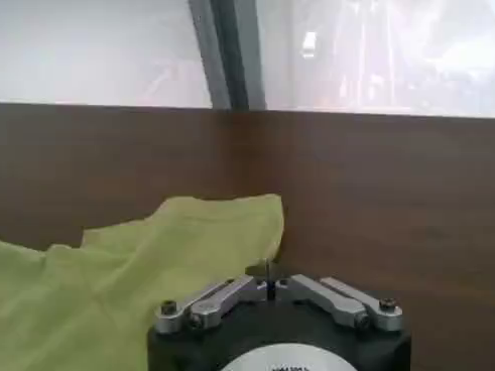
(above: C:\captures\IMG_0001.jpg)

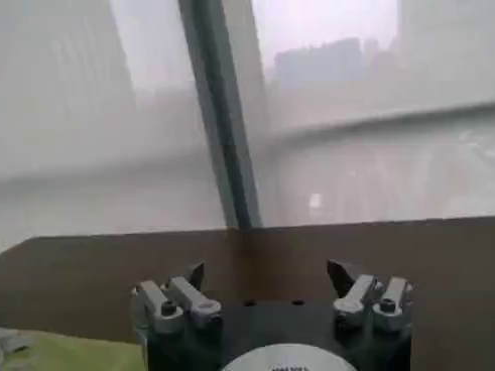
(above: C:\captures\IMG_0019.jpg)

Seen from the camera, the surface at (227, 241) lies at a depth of 62 cm.
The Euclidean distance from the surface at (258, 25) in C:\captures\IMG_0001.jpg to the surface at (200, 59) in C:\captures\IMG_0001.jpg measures 11 cm.
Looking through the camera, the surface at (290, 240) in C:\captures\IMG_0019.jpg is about 57 cm away.
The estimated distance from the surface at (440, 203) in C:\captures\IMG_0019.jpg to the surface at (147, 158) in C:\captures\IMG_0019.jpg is 70 cm.
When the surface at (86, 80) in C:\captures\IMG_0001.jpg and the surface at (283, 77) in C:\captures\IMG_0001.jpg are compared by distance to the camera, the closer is the surface at (283, 77) in C:\captures\IMG_0001.jpg.
